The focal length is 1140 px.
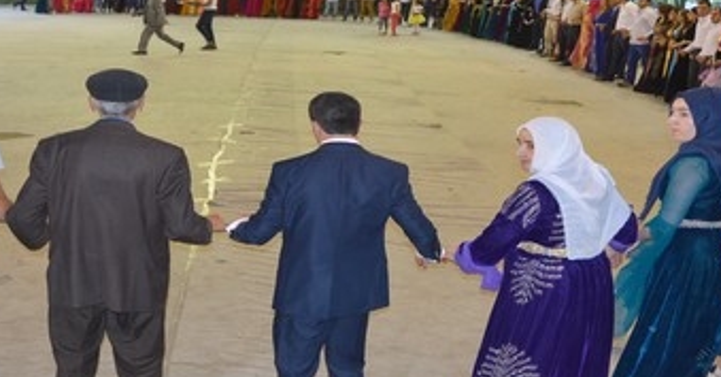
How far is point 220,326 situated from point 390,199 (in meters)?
1.78

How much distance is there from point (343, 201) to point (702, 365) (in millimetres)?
1513

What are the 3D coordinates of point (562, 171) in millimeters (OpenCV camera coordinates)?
(615, -53, 3475)

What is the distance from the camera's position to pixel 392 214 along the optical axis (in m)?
3.52

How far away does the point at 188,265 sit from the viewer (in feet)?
19.4

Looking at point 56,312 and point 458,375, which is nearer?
point 56,312

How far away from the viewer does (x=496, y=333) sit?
3.67 metres

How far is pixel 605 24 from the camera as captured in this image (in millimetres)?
17193

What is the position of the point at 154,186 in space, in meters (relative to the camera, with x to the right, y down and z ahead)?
(-0.61, -0.01, 3.33)

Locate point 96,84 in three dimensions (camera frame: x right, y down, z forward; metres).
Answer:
(-0.78, -0.31, 3.31)

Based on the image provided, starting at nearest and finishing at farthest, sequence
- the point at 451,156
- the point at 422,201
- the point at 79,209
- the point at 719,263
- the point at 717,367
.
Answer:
the point at 79,209, the point at 719,263, the point at 717,367, the point at 422,201, the point at 451,156

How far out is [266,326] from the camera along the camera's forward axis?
16.5 feet

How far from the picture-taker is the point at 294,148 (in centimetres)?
938

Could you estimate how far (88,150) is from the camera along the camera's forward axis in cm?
329

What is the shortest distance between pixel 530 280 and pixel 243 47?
16.5 metres

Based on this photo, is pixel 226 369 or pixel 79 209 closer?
pixel 79 209

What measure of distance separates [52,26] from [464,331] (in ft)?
69.1

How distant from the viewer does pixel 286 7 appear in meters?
32.9

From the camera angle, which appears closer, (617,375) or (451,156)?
(617,375)

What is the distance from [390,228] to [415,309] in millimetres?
1606

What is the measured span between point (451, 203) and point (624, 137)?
158 inches

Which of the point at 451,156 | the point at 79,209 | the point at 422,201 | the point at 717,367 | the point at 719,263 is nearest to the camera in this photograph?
the point at 79,209

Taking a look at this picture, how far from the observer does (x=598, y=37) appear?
17.4 m
